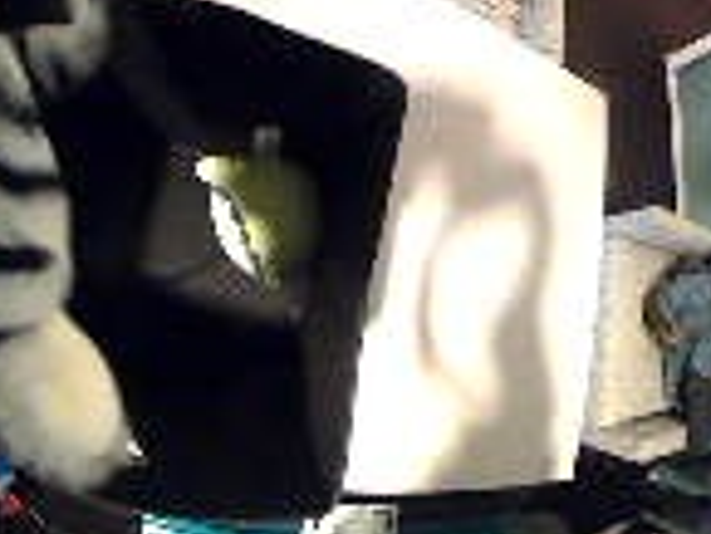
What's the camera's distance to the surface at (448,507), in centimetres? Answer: 55.0
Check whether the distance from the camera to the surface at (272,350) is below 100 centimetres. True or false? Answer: True.
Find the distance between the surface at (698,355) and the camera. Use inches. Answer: 37.0
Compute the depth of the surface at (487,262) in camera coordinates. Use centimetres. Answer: 54.7
